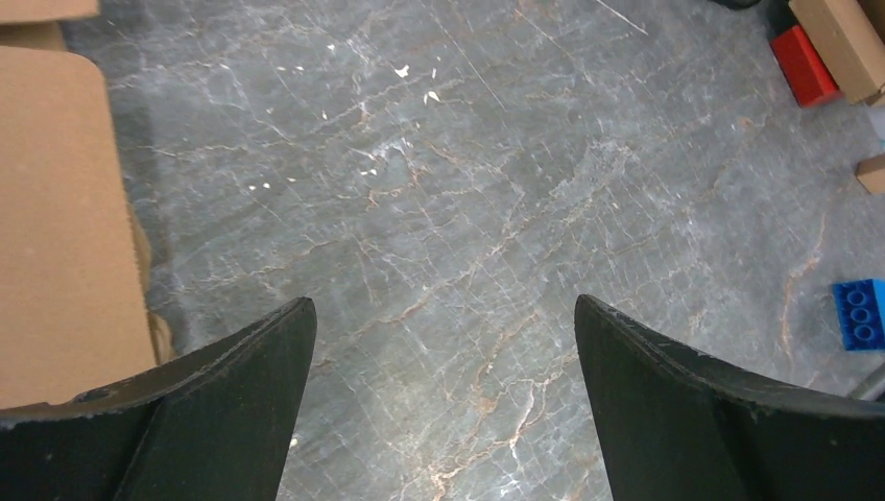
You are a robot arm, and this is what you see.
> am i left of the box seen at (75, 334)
No.
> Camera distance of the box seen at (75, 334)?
The depth of the box seen at (75, 334) is 16.6 cm.
